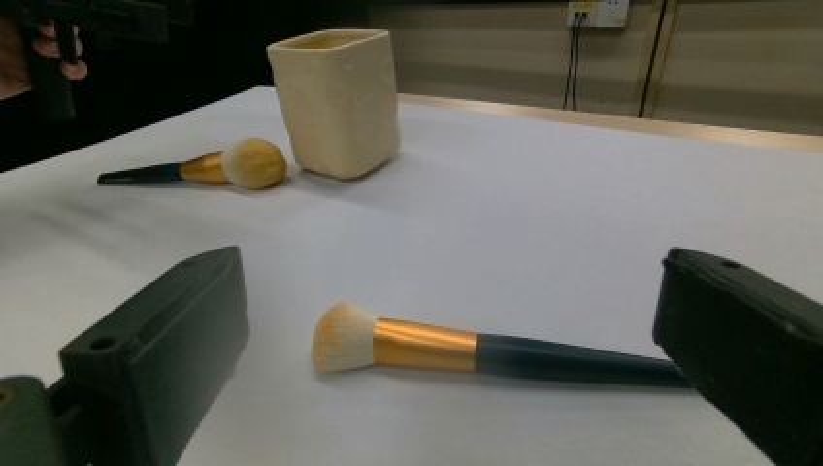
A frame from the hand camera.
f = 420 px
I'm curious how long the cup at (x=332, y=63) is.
5.4 inches, roughly.

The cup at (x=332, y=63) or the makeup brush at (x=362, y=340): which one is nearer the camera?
The makeup brush, I think.

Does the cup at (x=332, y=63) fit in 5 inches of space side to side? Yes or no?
Yes

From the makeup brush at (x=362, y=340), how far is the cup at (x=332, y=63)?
Around 8.2 inches.

